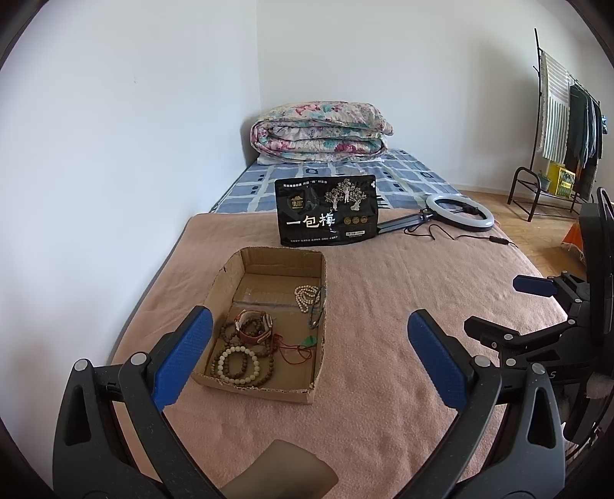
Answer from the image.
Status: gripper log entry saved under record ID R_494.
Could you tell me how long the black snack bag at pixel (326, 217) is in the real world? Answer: 9.3 in
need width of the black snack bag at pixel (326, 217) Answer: 6.2 in
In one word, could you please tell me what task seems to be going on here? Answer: Sorting
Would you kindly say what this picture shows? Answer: It shows a robot gripper above a bed with a cardboard box of beaded jewellery, a black packet and a ring light on it.
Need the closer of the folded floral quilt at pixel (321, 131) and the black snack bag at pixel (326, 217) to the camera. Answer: the black snack bag
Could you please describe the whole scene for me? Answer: A robot gripper with blue pads reaches over a bed covered with a pinkish-brown blanket, where an open cardboard box holds beaded bracelets and other jewellery. Behind the box are a black packet with Chinese characters and a white ring light with a cable. A folded floral quilt lies at the far end of the bed, and clothes hang from a black rack on the right.
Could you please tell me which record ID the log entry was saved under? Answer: Record ID R_494
